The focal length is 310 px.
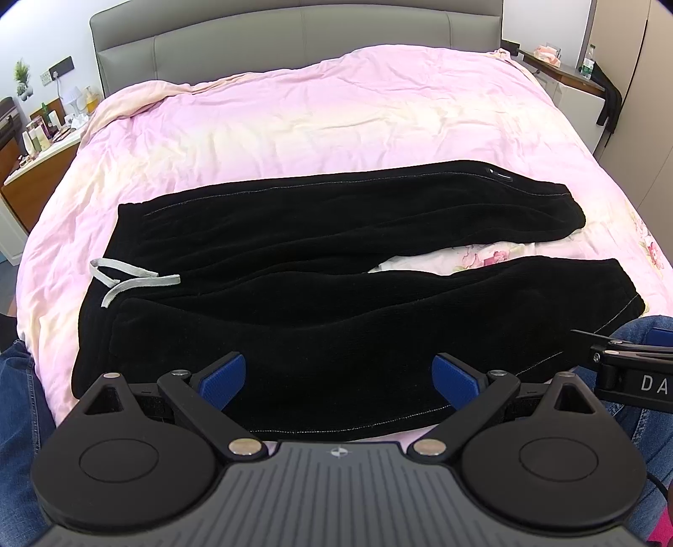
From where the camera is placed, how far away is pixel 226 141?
0.657 m

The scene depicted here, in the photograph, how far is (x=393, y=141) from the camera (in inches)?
25.88

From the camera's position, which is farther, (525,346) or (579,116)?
(579,116)

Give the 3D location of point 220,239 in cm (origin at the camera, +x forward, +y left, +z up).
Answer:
(46.4, 18.5, 6.1)

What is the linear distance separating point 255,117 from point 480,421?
846 mm

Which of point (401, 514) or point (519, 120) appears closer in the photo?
point (401, 514)

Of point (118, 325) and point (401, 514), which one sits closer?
point (401, 514)

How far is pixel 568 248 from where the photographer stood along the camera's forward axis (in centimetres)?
48.4

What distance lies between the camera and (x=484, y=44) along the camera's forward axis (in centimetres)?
103.4

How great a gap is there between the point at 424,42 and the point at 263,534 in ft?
4.960

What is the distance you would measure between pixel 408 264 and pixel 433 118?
50.9 centimetres

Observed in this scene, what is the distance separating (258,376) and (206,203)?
0.330 m

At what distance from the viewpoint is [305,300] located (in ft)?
1.266

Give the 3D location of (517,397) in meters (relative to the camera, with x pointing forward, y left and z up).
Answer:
(0.081, -0.057, -0.038)

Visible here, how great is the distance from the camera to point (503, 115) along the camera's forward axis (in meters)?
0.706

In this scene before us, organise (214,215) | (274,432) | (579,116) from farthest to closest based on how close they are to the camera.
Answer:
1. (579,116)
2. (214,215)
3. (274,432)

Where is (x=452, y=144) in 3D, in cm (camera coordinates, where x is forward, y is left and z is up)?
(63.5, -26.6, 31.0)

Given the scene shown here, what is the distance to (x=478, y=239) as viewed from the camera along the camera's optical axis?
45.6cm

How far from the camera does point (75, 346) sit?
1.135ft

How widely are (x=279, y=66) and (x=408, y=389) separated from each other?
125.8cm

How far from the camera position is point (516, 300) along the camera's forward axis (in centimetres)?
38.2

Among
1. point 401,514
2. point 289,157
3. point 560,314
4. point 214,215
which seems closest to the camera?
point 401,514

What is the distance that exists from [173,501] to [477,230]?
0.507 meters
